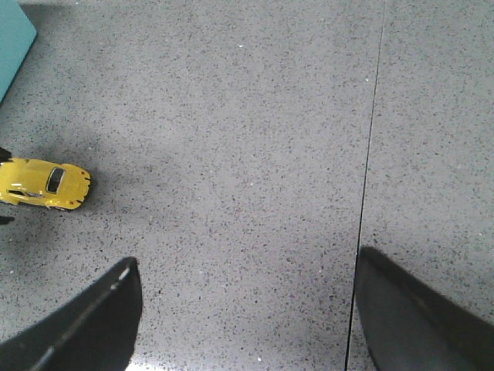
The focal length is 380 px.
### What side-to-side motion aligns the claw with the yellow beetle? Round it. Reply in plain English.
Relative to the jaws, the side-to-side position of the yellow beetle is 20cm left.

